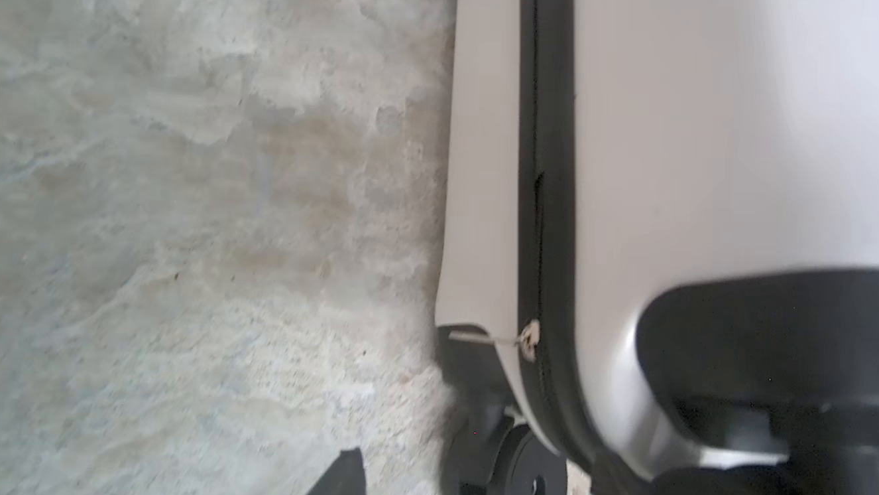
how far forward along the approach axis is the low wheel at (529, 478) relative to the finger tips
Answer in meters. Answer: Roughly 0.088 meters.
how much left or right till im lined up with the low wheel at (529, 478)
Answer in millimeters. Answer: Looks like 27 millimeters to the right.
